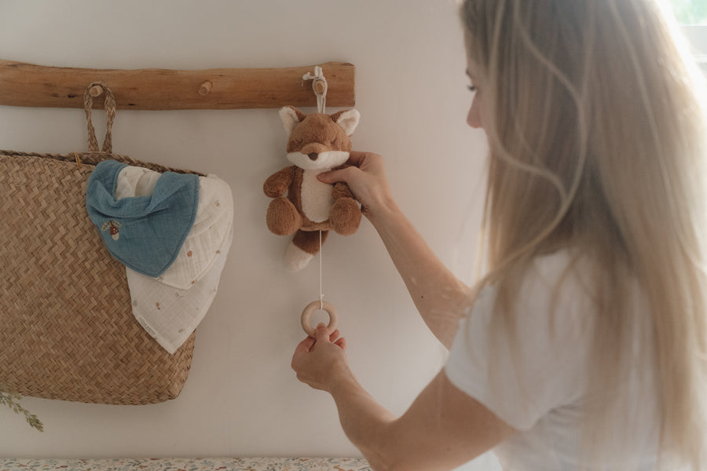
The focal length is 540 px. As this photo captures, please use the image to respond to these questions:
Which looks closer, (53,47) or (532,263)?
(532,263)

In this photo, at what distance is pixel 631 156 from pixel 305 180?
55cm

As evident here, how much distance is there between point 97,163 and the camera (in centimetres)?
99

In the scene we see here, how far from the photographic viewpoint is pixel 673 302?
0.54 m

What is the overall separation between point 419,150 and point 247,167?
0.34 meters

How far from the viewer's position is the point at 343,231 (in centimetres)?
93

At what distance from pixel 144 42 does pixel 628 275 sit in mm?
934

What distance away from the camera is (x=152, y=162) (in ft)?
3.50

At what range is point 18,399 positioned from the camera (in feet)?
3.59

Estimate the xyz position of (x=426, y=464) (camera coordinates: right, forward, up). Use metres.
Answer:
(0.08, 0.62, -0.26)

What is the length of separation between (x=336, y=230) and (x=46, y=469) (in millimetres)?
769

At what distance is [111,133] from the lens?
41.8 inches

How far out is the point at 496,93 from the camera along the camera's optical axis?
593 millimetres

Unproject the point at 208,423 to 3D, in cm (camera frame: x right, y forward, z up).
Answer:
(-30, 112, -39)

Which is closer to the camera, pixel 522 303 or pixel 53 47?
pixel 522 303

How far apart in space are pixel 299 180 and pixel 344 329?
33 centimetres

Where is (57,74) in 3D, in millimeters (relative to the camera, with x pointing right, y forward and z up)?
(-553, 1019, 302)

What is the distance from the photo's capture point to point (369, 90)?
104 centimetres

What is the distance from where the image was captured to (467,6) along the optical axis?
0.63 metres

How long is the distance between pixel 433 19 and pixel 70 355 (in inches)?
35.6
